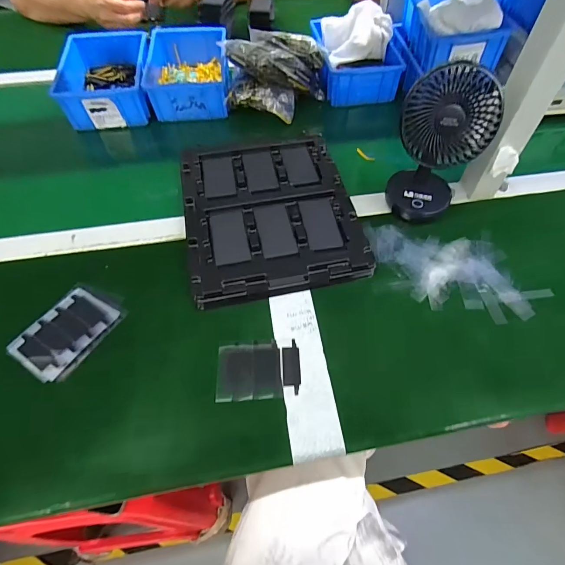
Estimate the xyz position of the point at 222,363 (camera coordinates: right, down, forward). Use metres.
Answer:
(-0.064, 0.088, 0.374)

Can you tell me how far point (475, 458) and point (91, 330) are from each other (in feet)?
3.824

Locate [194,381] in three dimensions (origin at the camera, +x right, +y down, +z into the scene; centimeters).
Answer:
(-9.1, 10.5, 36.3)

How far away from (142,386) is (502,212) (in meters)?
0.536

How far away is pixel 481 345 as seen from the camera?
371mm

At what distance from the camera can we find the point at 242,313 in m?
0.413

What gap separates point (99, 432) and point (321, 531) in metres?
0.273

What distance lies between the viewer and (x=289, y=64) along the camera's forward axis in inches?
24.10

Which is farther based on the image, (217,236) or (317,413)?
(217,236)

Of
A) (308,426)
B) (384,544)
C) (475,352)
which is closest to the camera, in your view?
(308,426)

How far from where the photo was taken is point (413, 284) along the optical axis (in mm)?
429

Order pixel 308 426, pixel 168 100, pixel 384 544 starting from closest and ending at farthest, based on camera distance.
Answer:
pixel 308 426 < pixel 384 544 < pixel 168 100

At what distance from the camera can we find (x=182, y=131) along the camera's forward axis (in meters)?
0.671

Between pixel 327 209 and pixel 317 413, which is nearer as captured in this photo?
pixel 317 413

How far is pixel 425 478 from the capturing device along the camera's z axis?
95.3cm

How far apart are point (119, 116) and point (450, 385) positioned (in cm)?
66.3

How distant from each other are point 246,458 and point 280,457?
0.107 feet

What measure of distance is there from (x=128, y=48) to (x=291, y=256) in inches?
23.32

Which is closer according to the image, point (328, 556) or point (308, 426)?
point (308, 426)

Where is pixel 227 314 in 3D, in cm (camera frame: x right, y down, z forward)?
(-6.4, 3.9, 41.2)

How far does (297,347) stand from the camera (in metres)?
0.383

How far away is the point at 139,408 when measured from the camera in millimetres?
350

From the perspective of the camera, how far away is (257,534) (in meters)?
0.397
